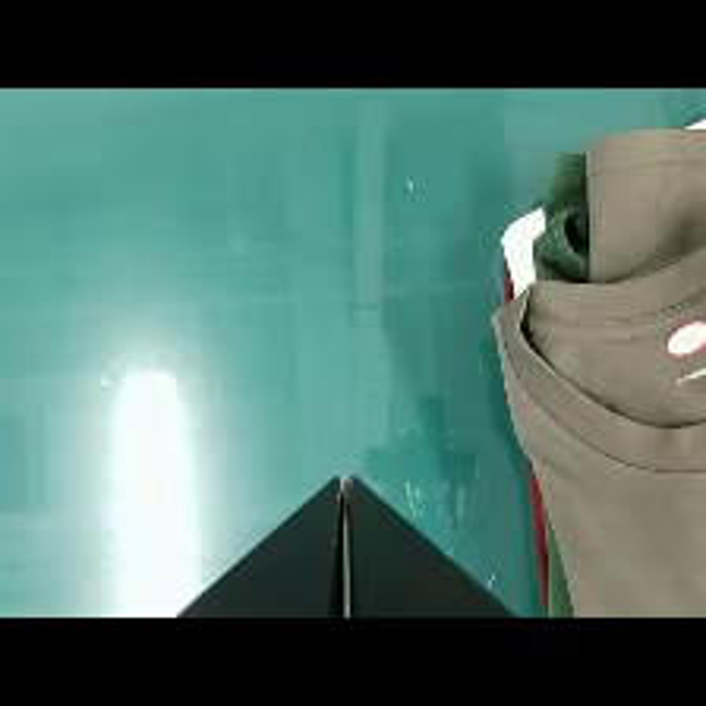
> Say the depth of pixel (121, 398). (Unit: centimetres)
49.0 cm
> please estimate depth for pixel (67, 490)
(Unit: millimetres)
490 mm
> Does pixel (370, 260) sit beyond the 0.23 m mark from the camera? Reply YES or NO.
YES
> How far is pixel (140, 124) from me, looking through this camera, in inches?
19.7 in
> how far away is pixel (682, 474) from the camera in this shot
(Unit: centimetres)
30.3 cm
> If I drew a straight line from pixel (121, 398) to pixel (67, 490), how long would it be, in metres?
0.072 m
